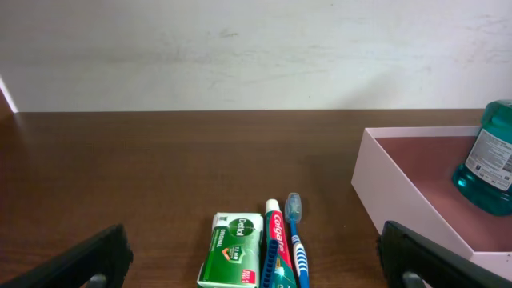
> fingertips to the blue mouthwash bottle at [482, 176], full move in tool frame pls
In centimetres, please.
Right: 28.9 cm; down: 10.9 cm; forward: 20.7 cm.
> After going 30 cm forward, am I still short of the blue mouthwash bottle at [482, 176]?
No.
